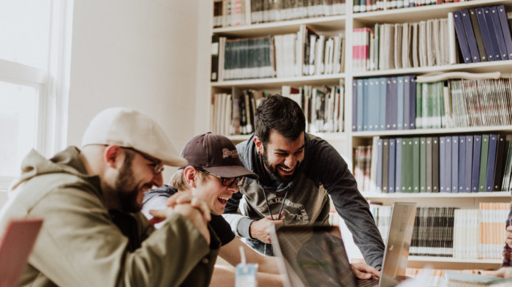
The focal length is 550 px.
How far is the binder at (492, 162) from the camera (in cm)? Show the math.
Opposite edges: (493, 134), (489, 191)
Actual size: about 33.5 cm
Size in the image = sqrt((493 - 489)^2 + (191 - 134)^2) = 57 px
Depth = focal length * actual size / size in the image = 550 * 33.5 / 57 = 323.2 cm
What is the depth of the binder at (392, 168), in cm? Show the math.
Opposite edges: (392, 138), (391, 192)
Actual size: about 33.8 cm
Size in the image = sqrt((392 - 391)^2 + (192 - 138)^2) = 54 px
Depth = focal length * actual size / size in the image = 550 * 33.8 / 54 = 344.3 cm
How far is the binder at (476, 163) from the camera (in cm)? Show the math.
Opposite edges: (477, 135), (474, 192)
Actual size: about 33.6 cm
Size in the image = sqrt((477 - 474)^2 + (192 - 135)^2) = 57 px
Depth = focal length * actual size / size in the image = 550 * 33.6 / 57 = 324.2 cm
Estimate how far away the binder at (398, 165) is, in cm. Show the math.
Opposite edges: (399, 137), (398, 192)
Actual size: about 33.9 cm
Size in the image = sqrt((399 - 398)^2 + (192 - 137)^2) = 55 px
Depth = focal length * actual size / size in the image = 550 * 33.9 / 55 = 339.0 cm
